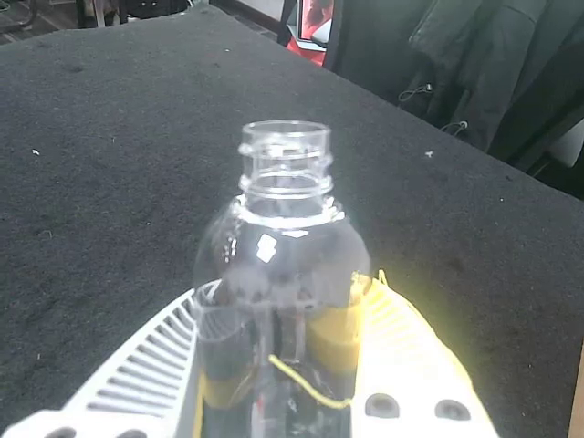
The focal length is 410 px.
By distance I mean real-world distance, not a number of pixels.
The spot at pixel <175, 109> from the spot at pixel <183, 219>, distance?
About 13.0 centimetres.

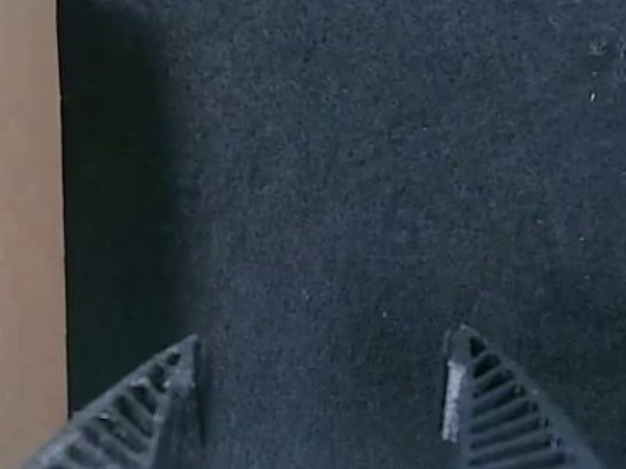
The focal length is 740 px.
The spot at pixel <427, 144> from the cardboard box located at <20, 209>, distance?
About 9.9 centimetres.

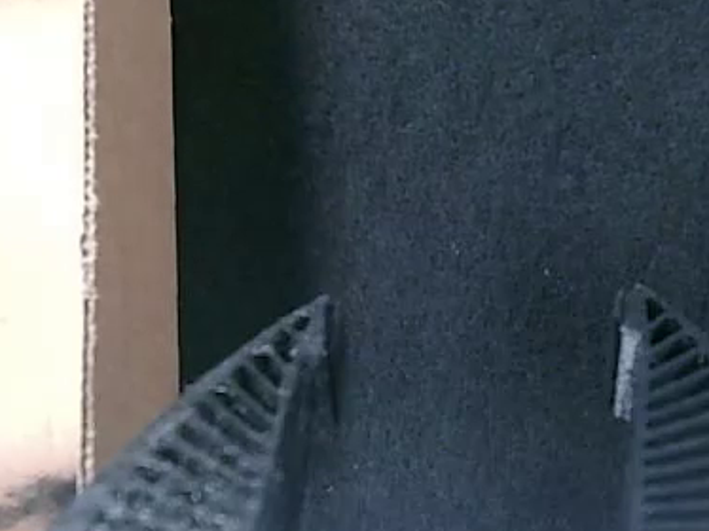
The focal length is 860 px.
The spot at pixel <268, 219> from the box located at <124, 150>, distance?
About 3.5 centimetres.

